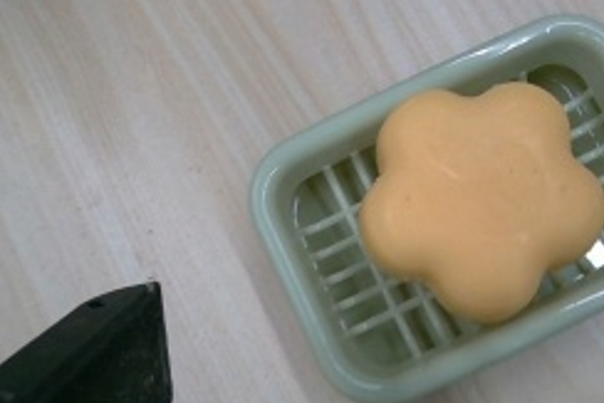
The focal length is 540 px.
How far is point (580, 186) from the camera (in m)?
0.14
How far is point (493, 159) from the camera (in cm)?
13.8
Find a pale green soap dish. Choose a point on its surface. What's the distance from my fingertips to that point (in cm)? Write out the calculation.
Where the fingertips would meet: pixel (410, 302), depth ≈ 11.2 cm
Pale green soap dish: pixel (305, 258), depth ≈ 16.2 cm
Ahead = object depth − fingertip depth = 16.2 − 11.2 = 5.0 cm
Right of the fingertips ≈ -2.8 cm
Down from the fingertips ≈ -1.0 cm
Straight-line distance = √(ahead² + right² + down²) = √(5.0² + (-2.8)² + (-1.0)²) = 5.8 cm
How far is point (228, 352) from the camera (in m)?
0.19
